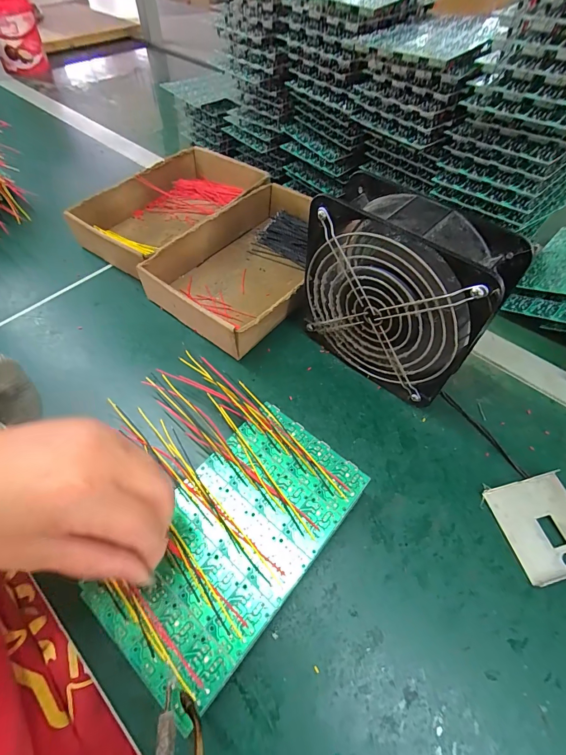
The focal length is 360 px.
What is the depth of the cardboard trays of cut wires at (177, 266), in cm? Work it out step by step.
Edges: (88, 199), (273, 330)
True size: about 28.3 cm
Size in the image = sqrt((273 - 88)^2 + (330 - 199)^2) = 227 px
Depth = focal length * true size / size in the image = 360 * 28.3 / 227 = 44.9 cm
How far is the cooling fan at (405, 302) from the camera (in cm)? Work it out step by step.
Edges: (310, 202), (494, 317)
True size: about 18.6 cm
Size in the image = sqrt((494 - 310)^2 + (317 - 202)^2) = 217 px
Depth = focal length * true size / size in the image = 360 * 18.6 / 217 = 30.9 cm
